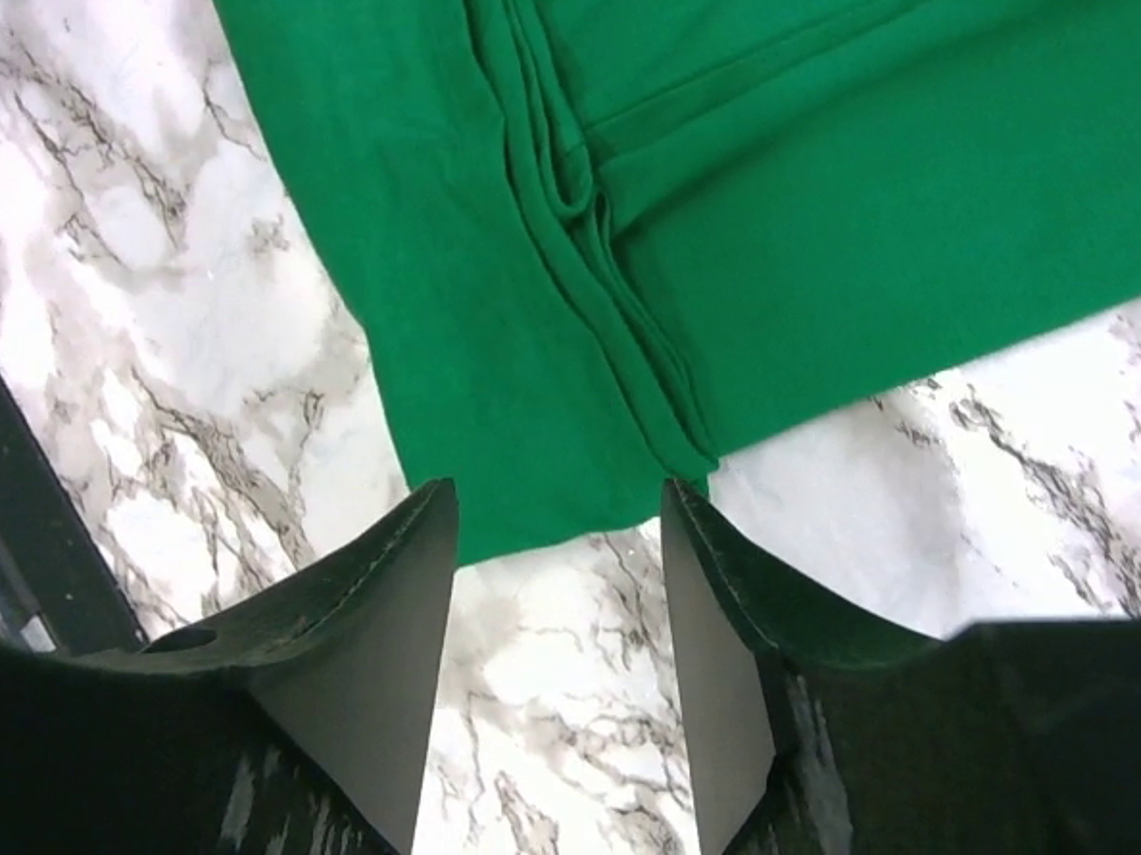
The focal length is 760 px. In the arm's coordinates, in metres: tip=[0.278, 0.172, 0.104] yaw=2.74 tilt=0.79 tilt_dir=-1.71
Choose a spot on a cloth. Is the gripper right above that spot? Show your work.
Cloth: pixel (648, 200)
Spot straight below the gripper: (625, 440)
Error right in the image ~ 0.005 m
Error up in the image ~ 0.066 m
Image right, in the arm's axes = (cos(yaw), sin(yaw)) = (cos(2.74), sin(2.74)) = (-0.920, 0.391)
Image up, in the arm's axes = (-sin(yaw), cos(yaw)) = (-0.391, -0.920)
Move = error right * image right + error up * image up = 0.005 * (-0.920, 0.391) + 0.066 * (-0.391, -0.920) = (-0.030, -0.059) m
Target = tip + move = (0.278, 0.172) + (-0.030, -0.059) = (0.248, 0.113) m
Length of the move = sqrt((-0.030)**2 + (-0.059)**2) = 0.066 m
Lined up (within 0.02 m)? 0.066 >= 0.02, so no
